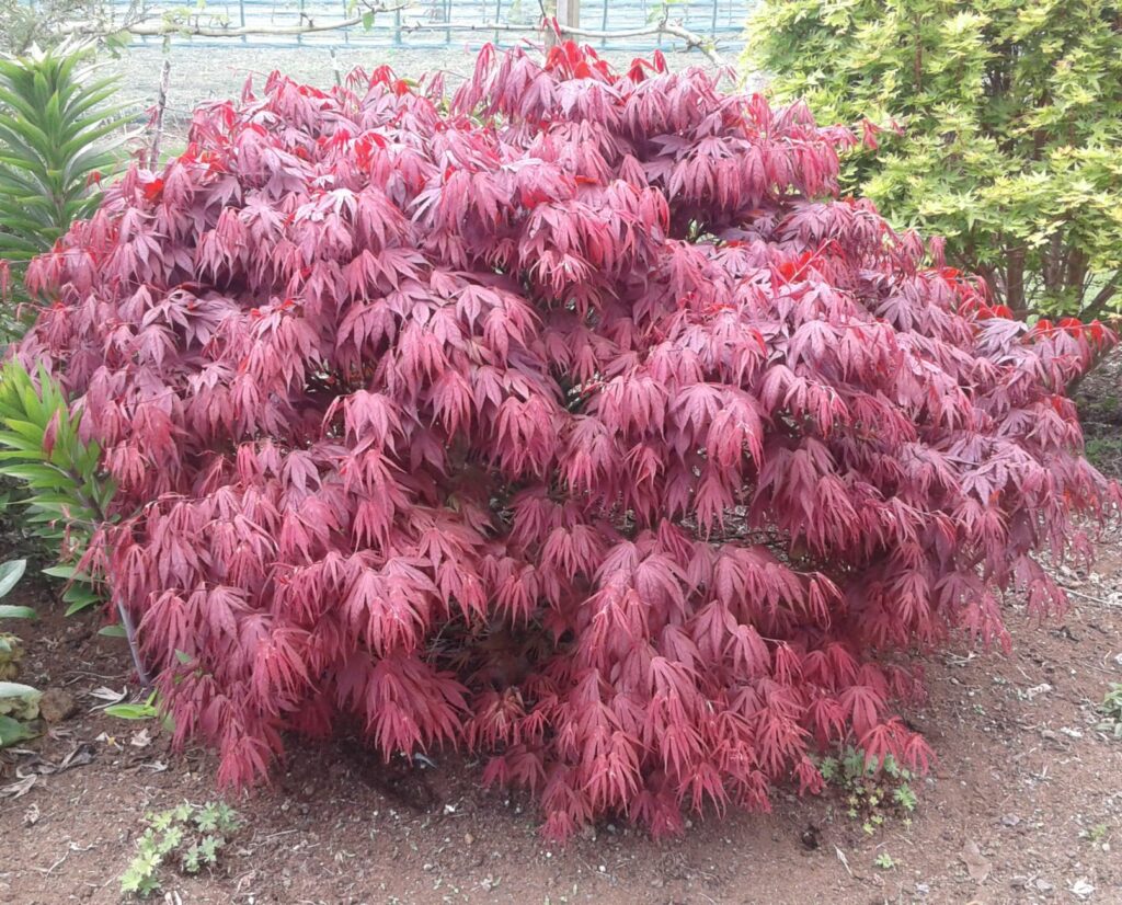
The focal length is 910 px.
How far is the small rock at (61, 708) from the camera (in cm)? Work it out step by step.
Edges: (39, 705), (78, 705)
True size ≈ 13.1 cm
Size in pixels = 78 − 39 = 39 px
Distance from the camera = focal length × true size / size in pixels = 910 × 13.1 / 39 = 305.7 cm
